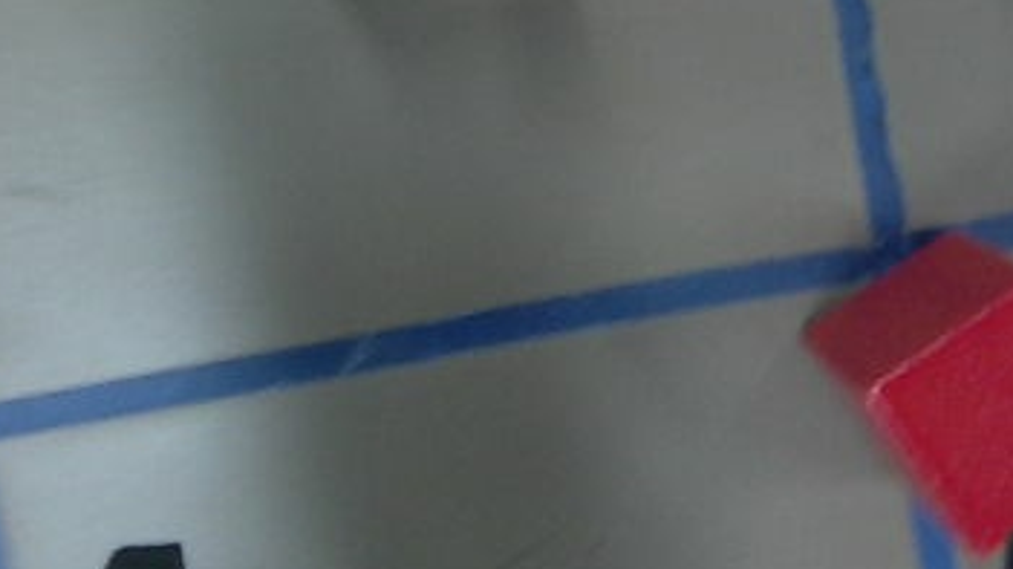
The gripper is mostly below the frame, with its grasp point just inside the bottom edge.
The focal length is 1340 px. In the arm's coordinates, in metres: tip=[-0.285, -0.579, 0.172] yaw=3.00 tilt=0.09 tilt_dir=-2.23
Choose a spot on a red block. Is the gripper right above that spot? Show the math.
Red block: at (965, 356)
Spot straight below the gripper: (504, 294)
Error right in the picture: about 0.098 m
Error up in the picture: about -0.007 m
Picture right, in the arm's axes = (cos(yaw), sin(yaw)) = (cos(3.00), sin(3.00)) = (-0.990, 0.141)
Picture up, in the arm's axes = (-sin(yaw), cos(yaw)) = (-0.141, -0.990)
Move = error right * picture right + error up * picture up = 0.098 * (-0.990, 0.141) + (-0.007) * (-0.141, -0.990) = (-0.096, 0.021) m
New position = tip + move = (-0.285, -0.579) + (-0.096, 0.021) = (-0.381, -0.558) m
Length of the move = sqrt((-0.096)^2 + 0.021^2) = 0.098 m
Lined up (within 0.02 m)? 0.098 >= 0.02, so no
